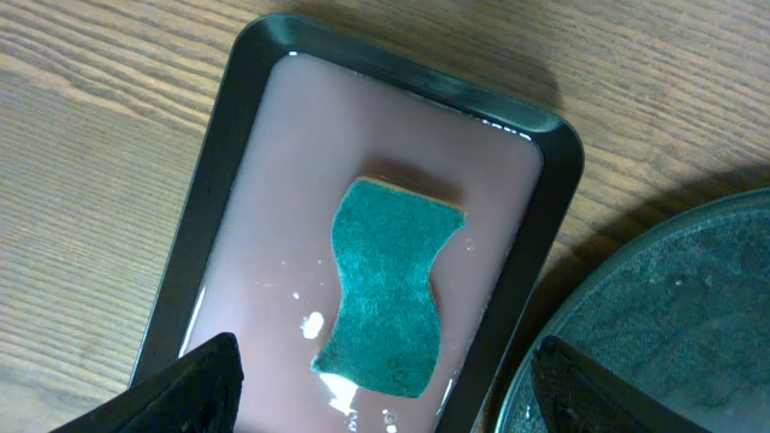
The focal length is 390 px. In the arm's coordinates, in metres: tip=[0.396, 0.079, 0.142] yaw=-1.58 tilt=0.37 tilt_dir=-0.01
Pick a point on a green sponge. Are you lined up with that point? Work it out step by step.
Green sponge: at (394, 227)
Where the gripper would land: (385, 260)
Error right in the image ≈ 0.005 m
Error up in the image ≈ 0.018 m
Image right, in the arm's axes = (cos(yaw), sin(yaw)) = (cos(-1.58), sin(-1.58)) = (-0.009, -1.000)
Image up, in the arm's axes = (-sin(yaw), cos(yaw)) = (1.000, -0.009)
Move = error right · image right + error up · image up = 0.005 · (-0.009, -1.000) + 0.018 · (1.000, -0.009) = (0.018, -0.005) m
New position = tip + move = (0.396, 0.079) + (0.018, -0.005) = (0.414, 0.074) m
Length of the move = √(0.018² + (-0.005)²) = 0.019 m
Lined up (within 0.02 m)? 0.019 < 0.02, so yes
